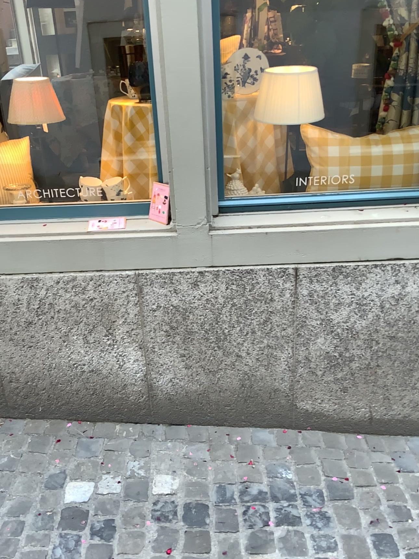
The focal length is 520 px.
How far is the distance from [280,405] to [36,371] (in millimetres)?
1052

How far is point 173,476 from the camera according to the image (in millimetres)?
2013

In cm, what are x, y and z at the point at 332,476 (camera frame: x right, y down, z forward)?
(48, 77, 205)

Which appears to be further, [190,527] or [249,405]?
[249,405]

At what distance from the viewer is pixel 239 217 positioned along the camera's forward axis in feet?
6.58

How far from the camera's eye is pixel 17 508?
1834 millimetres

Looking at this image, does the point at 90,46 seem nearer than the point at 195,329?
No

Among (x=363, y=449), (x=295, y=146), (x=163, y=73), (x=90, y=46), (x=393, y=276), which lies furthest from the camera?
(x=90, y=46)

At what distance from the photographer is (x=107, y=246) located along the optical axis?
198 centimetres

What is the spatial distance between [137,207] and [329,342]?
956 millimetres

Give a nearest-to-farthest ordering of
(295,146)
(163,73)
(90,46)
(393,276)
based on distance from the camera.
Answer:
(163,73), (393,276), (295,146), (90,46)

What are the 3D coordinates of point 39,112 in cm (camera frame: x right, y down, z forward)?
(-67, -65, 201)

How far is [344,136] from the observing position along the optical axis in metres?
2.12

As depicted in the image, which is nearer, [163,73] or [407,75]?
[163,73]

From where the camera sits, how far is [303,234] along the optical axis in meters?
1.96

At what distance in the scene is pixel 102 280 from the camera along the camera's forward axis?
2.02m

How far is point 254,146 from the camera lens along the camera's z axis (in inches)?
89.3

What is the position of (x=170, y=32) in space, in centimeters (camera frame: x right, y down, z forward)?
(-12, -80, 167)

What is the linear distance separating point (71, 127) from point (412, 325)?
2500 millimetres

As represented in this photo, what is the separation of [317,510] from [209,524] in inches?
15.8

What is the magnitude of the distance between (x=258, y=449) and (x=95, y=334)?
0.83 meters

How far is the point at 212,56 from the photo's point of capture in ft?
6.01

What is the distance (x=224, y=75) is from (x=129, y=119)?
533 mm
